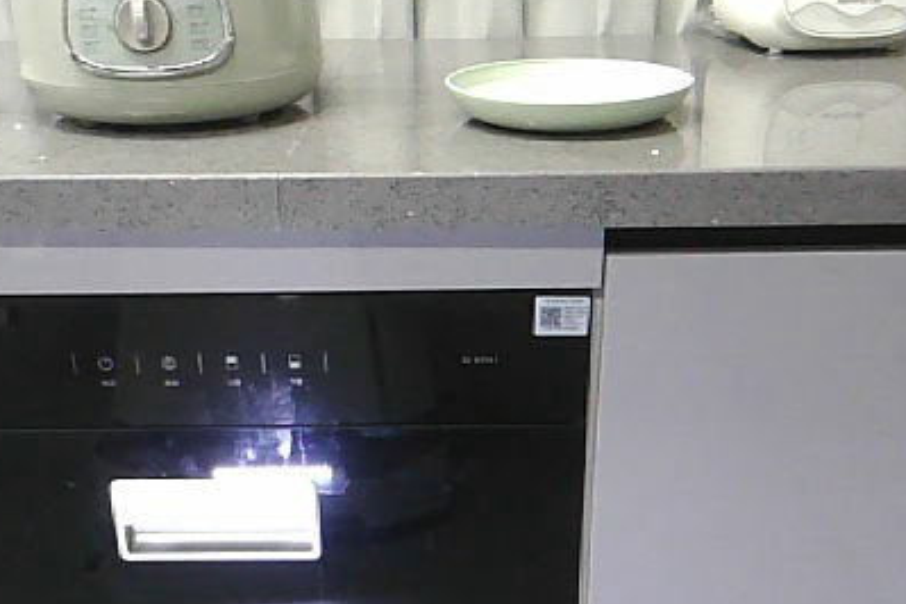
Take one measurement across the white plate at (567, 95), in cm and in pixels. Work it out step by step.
Physical size ≈ 17.9 cm
Edges: (455, 95), (682, 95)
Apparent size = 682 - 455 = 227 px
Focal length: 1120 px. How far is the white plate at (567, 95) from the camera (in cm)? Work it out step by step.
Distance = focal length * physical size / apparent size = 1120 * 17.9 / 227 = 88.3 cm
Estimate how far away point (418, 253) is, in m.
0.811
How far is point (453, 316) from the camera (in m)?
0.837
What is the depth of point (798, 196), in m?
0.761
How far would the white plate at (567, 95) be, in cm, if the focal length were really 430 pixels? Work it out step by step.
Distance = focal length * physical size / apparent size = 430 * 17.9 / 227 = 33.9 cm
